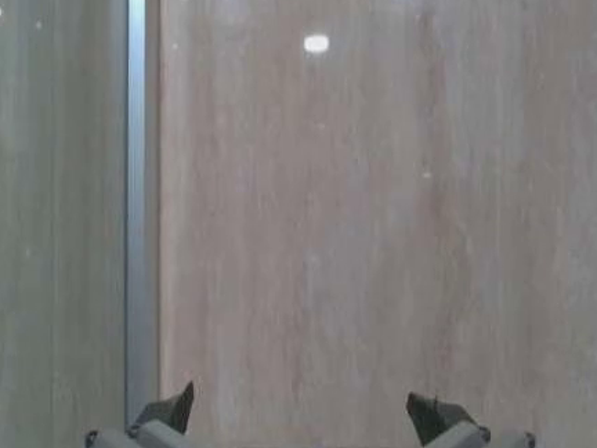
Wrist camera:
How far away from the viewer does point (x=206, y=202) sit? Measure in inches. 21.1 inches
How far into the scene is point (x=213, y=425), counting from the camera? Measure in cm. 49.5 centimetres
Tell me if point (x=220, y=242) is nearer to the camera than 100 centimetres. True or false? True
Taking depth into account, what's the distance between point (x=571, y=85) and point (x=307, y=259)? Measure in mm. 347 millimetres
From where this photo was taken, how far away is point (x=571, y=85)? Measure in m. 0.538 metres
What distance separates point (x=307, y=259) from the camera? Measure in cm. 52.2 centimetres
